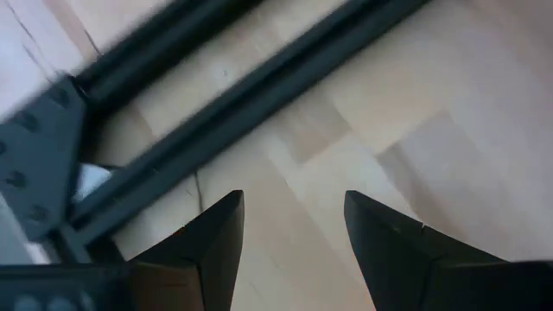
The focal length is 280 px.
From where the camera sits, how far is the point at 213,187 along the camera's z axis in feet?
0.499

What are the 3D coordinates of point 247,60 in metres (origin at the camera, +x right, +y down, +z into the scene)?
(-0.015, -0.051, 0.154)

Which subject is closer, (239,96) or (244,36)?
(239,96)

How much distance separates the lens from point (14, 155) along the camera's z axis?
13.9cm

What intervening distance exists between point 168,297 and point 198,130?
100 mm

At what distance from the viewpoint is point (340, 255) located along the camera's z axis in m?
0.144

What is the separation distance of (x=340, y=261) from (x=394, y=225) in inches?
3.04

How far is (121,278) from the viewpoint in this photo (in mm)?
34

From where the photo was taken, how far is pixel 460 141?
0.142 metres

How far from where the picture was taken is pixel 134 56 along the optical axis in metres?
0.142

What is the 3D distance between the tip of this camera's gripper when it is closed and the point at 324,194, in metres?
0.041

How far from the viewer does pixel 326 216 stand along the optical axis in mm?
146

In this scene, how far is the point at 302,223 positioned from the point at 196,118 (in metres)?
0.075

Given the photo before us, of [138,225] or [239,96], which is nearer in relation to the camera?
[239,96]

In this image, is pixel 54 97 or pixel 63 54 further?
pixel 63 54

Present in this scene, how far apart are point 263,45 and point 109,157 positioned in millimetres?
107

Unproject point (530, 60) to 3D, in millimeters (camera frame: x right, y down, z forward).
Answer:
(129, -48, 141)

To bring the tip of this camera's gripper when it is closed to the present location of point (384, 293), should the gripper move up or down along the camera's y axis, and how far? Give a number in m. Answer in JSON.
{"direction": "down", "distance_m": 0.020}

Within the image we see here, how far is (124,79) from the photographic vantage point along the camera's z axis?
5.53 inches

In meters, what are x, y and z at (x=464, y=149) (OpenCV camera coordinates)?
(0.096, -0.003, 0.141)

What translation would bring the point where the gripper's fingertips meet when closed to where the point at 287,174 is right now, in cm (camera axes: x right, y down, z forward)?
(-0.4, -0.8, 4.0)

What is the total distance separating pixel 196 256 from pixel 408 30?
0.151 meters

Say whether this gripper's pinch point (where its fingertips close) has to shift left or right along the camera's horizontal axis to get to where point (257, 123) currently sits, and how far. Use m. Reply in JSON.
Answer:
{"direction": "left", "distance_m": 0.020}

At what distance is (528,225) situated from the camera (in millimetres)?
137

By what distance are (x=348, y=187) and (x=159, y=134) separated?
0.351 ft
